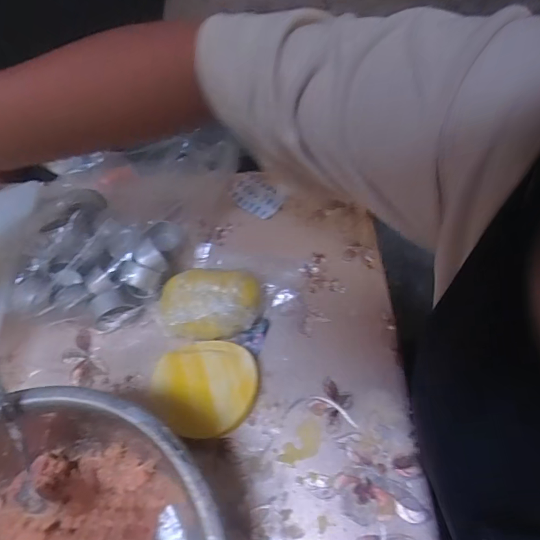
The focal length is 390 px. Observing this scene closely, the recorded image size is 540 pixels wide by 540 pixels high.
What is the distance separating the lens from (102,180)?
46.5cm

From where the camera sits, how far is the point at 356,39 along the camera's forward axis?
21.9cm

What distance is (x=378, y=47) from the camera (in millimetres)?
218

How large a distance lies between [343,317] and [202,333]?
15.0 cm

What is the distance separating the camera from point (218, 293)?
1.257 ft

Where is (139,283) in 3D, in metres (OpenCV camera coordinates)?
(-0.129, 0.014, 0.388)

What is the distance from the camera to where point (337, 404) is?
0.372m

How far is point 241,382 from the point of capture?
363 mm

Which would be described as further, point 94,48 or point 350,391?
point 350,391

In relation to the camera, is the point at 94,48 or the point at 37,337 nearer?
the point at 94,48

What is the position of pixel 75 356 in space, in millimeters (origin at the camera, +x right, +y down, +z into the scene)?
(-200, 89, 401)

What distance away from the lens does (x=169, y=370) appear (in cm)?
36.6

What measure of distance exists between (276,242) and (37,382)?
291mm

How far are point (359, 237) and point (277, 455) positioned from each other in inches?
10.03

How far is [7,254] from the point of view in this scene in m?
0.430

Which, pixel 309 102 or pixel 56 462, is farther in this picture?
pixel 56 462

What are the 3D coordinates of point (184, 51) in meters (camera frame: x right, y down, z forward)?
(-0.061, -0.156, 0.279)

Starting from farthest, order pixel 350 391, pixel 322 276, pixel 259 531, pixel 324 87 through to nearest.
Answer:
pixel 322 276, pixel 350 391, pixel 259 531, pixel 324 87

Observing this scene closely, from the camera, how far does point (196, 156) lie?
0.479 m

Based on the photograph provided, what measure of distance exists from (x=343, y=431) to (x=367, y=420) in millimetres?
25

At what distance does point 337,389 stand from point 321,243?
6.75 inches

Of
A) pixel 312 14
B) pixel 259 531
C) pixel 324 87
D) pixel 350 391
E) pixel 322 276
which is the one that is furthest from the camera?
pixel 322 276

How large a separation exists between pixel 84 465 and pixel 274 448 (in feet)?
0.552
